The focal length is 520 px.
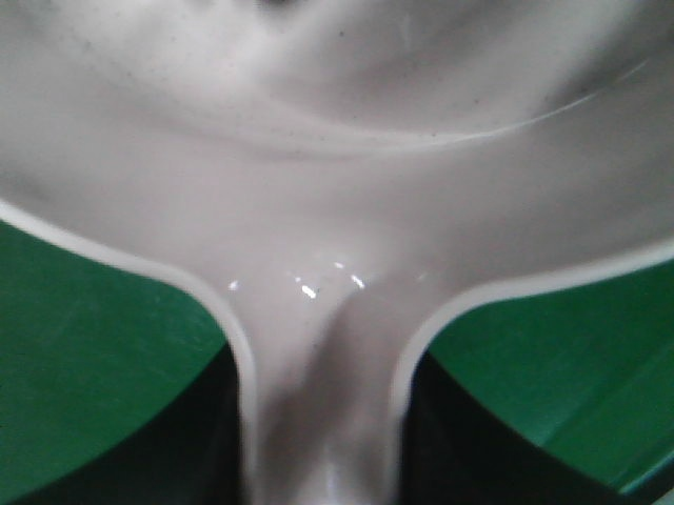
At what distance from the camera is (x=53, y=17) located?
0.451ft

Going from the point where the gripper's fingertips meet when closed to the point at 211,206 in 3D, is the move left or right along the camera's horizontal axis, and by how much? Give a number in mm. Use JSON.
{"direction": "left", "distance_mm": 27}

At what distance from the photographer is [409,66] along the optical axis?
14.0cm

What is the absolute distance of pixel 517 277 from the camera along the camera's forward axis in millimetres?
107

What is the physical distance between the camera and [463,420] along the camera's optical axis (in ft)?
0.269

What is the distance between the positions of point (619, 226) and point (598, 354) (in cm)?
9.9

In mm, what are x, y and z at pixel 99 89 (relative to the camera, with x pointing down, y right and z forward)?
(-36, -58, 138)

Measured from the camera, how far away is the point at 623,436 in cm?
20.1

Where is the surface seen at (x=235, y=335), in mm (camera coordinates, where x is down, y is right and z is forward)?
(21, -17, 105)

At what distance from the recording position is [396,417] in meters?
0.104

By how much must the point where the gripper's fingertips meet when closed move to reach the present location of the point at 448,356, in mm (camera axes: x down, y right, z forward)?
(17, 46, 72)

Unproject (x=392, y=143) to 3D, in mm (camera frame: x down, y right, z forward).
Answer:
(-24, 19, 143)

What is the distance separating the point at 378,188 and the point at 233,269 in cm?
4.3

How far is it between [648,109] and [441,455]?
0.094 meters

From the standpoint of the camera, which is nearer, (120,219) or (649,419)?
(120,219)

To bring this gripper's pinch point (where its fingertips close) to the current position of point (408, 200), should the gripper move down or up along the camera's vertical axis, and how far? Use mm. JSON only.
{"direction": "up", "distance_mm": 37}

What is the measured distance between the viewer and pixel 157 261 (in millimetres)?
113

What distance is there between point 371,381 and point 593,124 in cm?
8.2

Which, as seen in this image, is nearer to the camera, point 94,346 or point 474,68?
point 474,68

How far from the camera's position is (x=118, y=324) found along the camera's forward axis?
8.03 inches

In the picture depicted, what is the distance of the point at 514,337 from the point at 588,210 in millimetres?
87

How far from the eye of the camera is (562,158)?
12.4 centimetres

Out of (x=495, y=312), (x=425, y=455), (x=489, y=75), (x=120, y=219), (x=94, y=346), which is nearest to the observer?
(x=425, y=455)

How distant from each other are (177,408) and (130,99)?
88 millimetres

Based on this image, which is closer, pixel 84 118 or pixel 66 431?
pixel 84 118

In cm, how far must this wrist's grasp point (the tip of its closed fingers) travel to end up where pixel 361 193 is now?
4.2

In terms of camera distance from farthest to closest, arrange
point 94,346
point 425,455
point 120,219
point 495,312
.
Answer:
1. point 94,346
2. point 495,312
3. point 120,219
4. point 425,455
